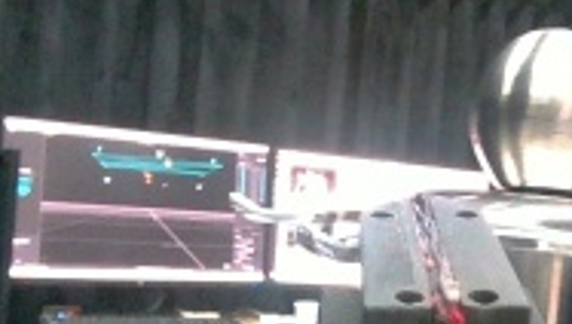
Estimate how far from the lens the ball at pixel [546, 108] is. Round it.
About 13 centimetres.
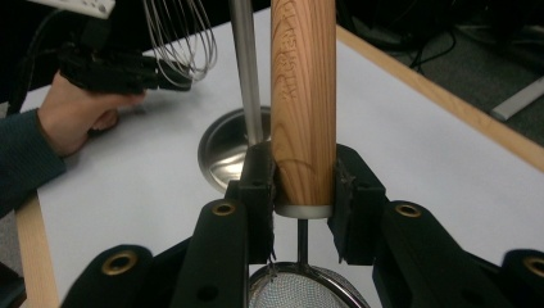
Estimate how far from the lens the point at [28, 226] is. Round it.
About 30 centimetres.
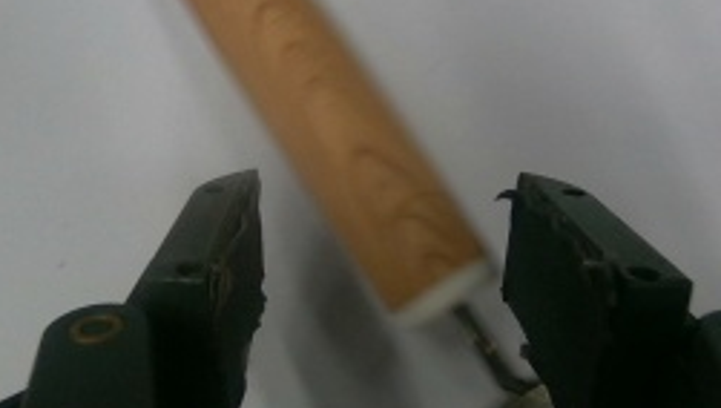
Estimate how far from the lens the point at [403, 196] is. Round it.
About 10 centimetres.
